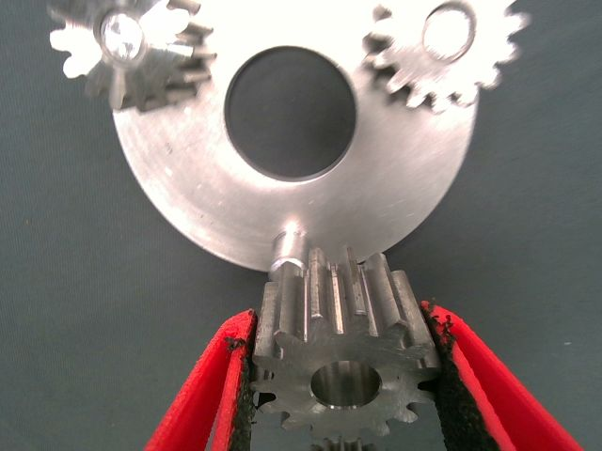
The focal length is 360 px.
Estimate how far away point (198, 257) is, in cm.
17.4
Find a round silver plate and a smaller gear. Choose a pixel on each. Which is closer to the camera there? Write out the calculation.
Round silver plate: at (400, 164), depth ~ 14.5 cm
Smaller gear: at (138, 51), depth ~ 10.6 cm
Comparison: 10.6 < 14.5
Closer to the camera: smaller gear
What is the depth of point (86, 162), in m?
0.156
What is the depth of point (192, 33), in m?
0.118
